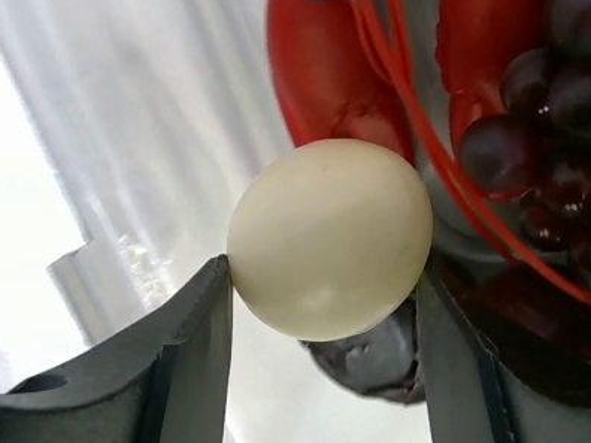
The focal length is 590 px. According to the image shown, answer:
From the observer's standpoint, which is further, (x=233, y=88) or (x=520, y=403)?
(x=233, y=88)

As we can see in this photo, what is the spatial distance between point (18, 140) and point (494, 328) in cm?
29.6

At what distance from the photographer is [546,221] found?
14.6 centimetres

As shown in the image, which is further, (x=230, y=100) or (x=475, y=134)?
(x=230, y=100)

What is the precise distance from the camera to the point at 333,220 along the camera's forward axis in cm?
12.6

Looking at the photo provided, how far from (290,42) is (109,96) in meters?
0.126

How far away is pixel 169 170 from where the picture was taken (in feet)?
0.895

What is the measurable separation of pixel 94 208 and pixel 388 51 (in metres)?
0.093

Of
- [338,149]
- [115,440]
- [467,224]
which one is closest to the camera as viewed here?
[115,440]

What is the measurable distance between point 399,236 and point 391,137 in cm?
7.0

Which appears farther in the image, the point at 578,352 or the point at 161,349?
the point at 578,352

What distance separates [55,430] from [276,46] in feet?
0.498

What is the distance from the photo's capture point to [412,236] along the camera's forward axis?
0.411 ft

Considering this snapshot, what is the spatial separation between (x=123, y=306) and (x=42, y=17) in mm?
173

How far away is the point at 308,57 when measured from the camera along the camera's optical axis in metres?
0.180

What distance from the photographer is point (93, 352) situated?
92mm

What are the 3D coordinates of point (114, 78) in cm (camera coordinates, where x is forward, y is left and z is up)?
(26.8, 8.2, 6.5)

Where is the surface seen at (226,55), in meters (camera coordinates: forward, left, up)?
(0.232, 0.027, 0.066)

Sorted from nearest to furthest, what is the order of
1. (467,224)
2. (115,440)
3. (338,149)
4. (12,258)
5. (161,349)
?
(115,440)
(161,349)
(338,149)
(467,224)
(12,258)

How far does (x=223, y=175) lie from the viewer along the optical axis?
0.843 ft

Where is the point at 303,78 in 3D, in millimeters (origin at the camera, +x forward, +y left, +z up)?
(184, -3, 46)

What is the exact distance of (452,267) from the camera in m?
0.187

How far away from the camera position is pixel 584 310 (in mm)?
147
